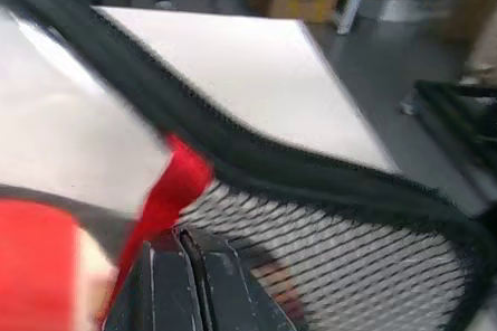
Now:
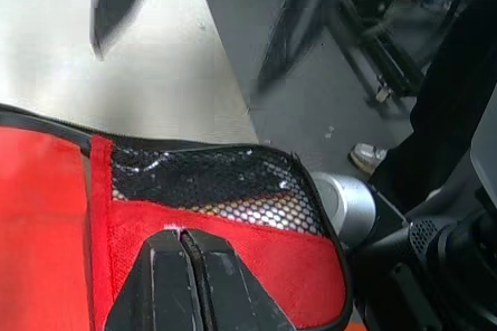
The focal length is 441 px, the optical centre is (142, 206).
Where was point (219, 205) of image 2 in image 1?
out of view
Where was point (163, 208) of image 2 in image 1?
out of view
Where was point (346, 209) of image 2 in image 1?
out of view
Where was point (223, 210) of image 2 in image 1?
out of view
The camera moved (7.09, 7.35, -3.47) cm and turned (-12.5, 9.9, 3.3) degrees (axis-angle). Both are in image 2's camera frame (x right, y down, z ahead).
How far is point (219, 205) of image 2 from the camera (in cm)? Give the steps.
Match in image 1: out of view, so can't triangulate
Estimated depth: about 19.9 cm
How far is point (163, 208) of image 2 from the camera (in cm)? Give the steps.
Match in image 1: out of view, so can't triangulate
Estimated depth: about 19.4 cm
